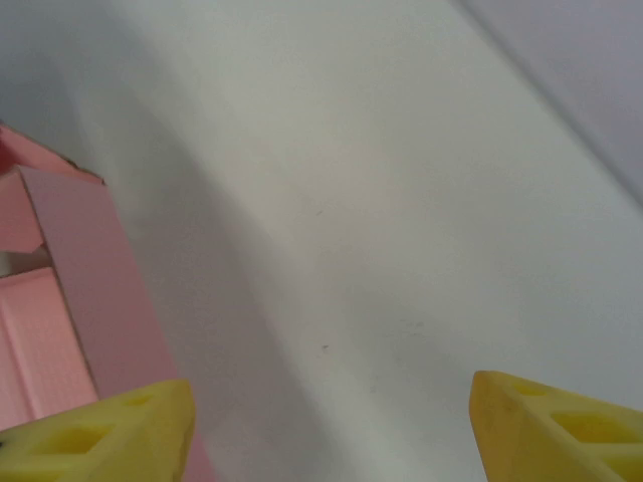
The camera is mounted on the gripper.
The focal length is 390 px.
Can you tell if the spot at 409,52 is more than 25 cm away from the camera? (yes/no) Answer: Yes.
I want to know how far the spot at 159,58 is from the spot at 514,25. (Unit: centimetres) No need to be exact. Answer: 34
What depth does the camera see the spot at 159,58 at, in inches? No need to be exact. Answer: 11
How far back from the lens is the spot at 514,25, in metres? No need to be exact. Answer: 0.39
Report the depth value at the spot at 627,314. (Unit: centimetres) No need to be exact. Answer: 34
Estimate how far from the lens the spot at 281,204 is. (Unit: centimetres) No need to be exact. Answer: 28
